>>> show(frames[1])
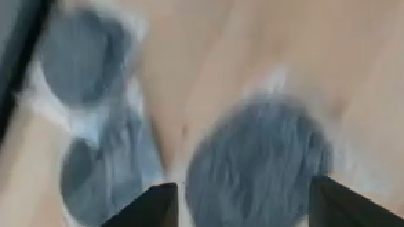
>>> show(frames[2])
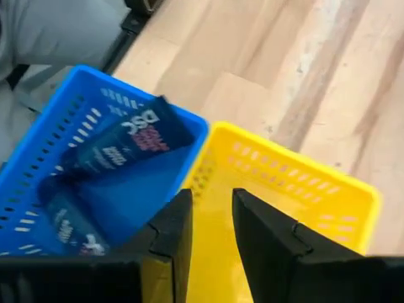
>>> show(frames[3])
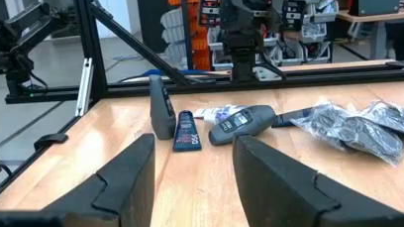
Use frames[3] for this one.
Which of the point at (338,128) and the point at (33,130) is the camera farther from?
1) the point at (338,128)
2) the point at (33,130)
2) the point at (33,130)

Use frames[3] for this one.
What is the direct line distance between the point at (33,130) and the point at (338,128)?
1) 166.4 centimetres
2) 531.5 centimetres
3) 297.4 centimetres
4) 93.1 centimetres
3) 297.4 centimetres

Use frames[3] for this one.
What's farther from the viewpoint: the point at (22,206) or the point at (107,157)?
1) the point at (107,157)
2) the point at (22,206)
1) the point at (107,157)

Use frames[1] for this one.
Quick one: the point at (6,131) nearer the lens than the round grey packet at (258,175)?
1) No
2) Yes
1) No

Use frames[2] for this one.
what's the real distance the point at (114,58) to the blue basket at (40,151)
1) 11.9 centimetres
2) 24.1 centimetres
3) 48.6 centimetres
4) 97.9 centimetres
1) 11.9 centimetres

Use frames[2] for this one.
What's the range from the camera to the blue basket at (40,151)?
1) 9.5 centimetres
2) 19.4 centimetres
2) 19.4 centimetres

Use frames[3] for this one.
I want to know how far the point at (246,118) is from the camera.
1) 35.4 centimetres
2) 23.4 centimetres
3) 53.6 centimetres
3) 53.6 centimetres

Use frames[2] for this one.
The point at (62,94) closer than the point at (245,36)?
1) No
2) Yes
2) Yes

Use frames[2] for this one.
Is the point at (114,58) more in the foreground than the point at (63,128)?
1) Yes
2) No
2) No

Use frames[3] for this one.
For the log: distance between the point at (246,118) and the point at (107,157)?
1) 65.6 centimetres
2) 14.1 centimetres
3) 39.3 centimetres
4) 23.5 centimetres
4) 23.5 centimetres

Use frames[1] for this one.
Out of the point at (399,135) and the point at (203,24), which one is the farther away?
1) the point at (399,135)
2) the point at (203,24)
2) the point at (203,24)

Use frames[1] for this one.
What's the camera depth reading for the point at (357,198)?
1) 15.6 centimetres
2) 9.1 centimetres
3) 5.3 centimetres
2) 9.1 centimetres

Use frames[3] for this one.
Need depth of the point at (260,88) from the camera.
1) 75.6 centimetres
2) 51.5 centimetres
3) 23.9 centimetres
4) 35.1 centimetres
1) 75.6 centimetres

